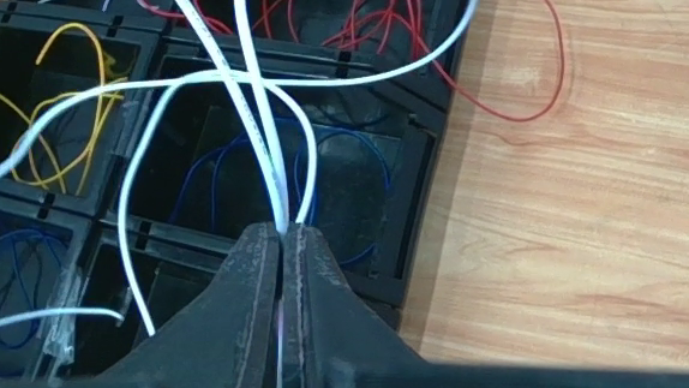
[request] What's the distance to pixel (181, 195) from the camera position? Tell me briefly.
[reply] Close to 521 mm.
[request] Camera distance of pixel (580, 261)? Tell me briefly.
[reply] I'd estimate 463 mm.
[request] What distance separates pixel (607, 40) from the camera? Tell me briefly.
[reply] Pixel (607, 40) sits about 496 mm away.
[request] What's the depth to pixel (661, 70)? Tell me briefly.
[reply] Close to 484 mm.
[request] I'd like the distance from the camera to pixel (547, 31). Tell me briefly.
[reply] Looks like 506 mm.
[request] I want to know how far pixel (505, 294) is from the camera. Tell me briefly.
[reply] Maybe 466 mm.
